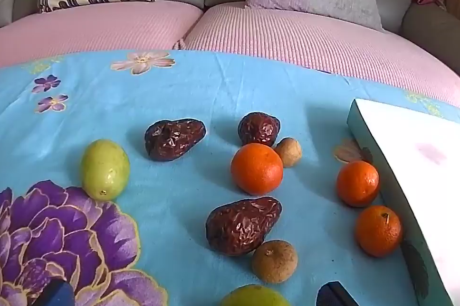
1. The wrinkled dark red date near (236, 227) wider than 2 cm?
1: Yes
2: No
1
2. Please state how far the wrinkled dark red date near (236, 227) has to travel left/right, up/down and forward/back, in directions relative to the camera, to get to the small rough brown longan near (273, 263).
Right by 2 cm / down by 2 cm / back by 1 cm.
